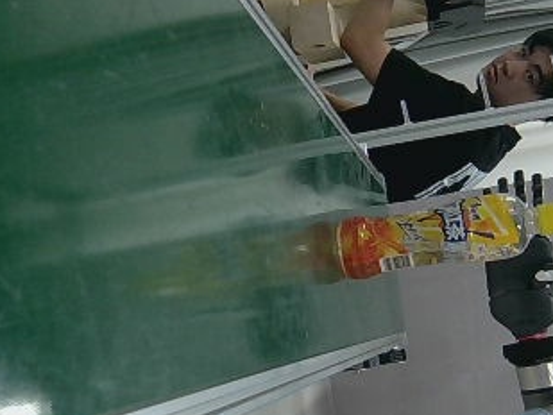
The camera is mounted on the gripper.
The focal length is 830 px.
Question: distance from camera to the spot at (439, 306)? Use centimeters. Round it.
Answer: 170 centimeters

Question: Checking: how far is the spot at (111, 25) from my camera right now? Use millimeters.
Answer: 331 millimeters

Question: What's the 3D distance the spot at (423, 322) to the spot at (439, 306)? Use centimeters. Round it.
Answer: 5 centimeters

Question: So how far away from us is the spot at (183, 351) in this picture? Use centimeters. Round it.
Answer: 35 centimeters

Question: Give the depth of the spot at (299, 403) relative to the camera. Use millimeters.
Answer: 1430 millimeters

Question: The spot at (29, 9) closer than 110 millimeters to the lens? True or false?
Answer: false

